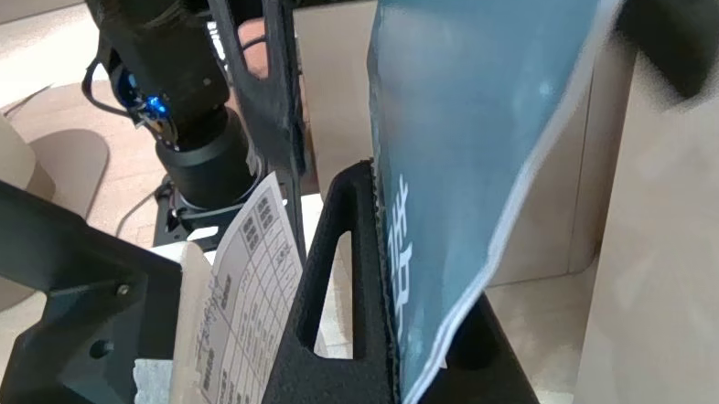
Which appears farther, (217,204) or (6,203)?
(217,204)

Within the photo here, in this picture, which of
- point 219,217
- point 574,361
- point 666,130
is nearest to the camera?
point 666,130

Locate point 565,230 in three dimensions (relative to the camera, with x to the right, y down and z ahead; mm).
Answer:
(349, 50, 1037)

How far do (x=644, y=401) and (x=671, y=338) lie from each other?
13.0 centimetres

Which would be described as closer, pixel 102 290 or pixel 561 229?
pixel 102 290

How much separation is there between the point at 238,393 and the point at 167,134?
0.315 metres

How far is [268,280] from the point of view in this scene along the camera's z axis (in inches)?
12.80

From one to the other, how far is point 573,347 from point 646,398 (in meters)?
0.421

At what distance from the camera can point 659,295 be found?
49.4cm

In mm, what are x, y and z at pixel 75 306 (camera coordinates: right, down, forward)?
(-115, 42, 228)

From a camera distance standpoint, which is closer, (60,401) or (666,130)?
(60,401)

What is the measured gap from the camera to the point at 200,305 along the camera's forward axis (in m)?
0.244

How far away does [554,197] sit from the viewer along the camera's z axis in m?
0.990

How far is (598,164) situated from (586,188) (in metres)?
0.049

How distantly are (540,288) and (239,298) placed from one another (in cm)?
90.0

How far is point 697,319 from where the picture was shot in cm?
45.1

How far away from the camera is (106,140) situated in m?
1.622

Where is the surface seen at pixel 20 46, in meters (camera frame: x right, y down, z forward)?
(-1.235, -0.567, 2.057)

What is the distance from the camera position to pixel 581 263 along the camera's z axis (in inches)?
43.01

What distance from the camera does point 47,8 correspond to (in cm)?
212.3

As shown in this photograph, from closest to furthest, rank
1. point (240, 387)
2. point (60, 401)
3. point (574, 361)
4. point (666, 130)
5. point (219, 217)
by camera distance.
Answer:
1. point (60, 401)
2. point (240, 387)
3. point (666, 130)
4. point (219, 217)
5. point (574, 361)

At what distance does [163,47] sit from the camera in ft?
1.479
